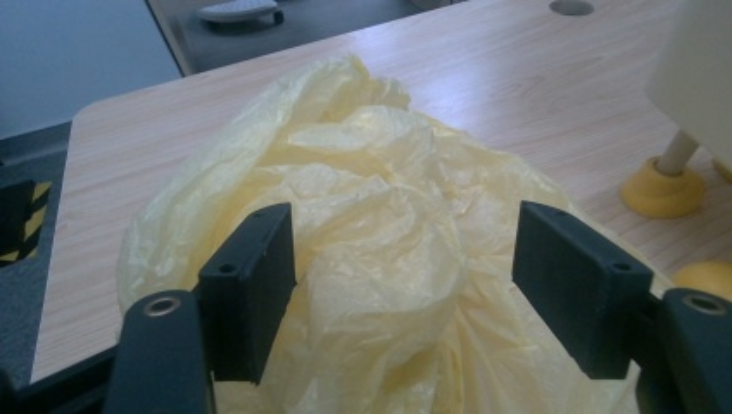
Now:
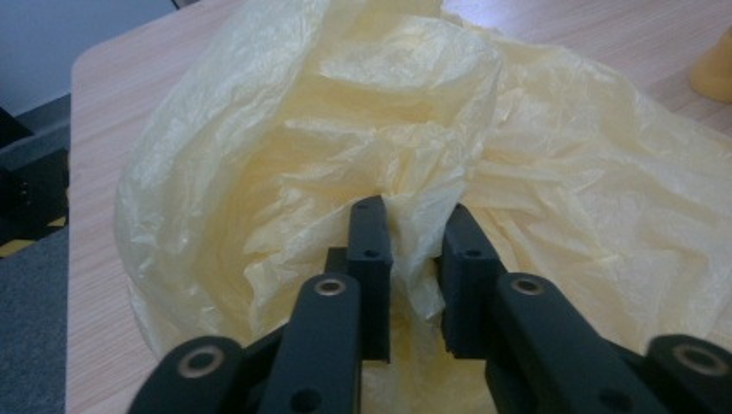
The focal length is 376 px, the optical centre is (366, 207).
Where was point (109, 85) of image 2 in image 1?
[108, 140]
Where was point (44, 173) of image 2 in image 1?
[4, 204]
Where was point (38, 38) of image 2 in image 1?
[30, 73]
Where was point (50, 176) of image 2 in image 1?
[11, 208]
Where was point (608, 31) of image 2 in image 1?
[558, 145]
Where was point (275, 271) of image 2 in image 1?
hidden
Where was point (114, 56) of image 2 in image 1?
[116, 113]
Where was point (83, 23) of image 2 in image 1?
[79, 64]
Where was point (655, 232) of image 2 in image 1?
hidden
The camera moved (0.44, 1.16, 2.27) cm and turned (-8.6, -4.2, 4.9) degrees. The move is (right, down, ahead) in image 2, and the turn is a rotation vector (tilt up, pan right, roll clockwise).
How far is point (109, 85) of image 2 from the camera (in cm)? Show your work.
In image 1: (108, 140)
Lens distortion: small
With the camera's turn undone = (108, 140) rotated by (8.6, 4.2, -4.9) degrees = (132, 106)
Parallax in x = 132 - 109 = 23 px
Pixels from centre = 132 - 366 = -234 px
Depth = (focal length * move right - pixels from centre * move ahead) / parallax = (376 * 0.44 - (-234) * 2.27) / 23 = (165.44 - (-531.18)) / 23 = 696.62 / 23 = 30.3 cm
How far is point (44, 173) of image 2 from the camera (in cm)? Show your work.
In image 1: (4, 204)
Lens distortion: small
With the camera's turn undone = (4, 204) rotated by (8.6, 4.2, -4.9) degrees = (50, 177)
Parallax in x = 50 - 44 = 6 px, too small to triangulate
Estimated depth ~ 114.7 cm
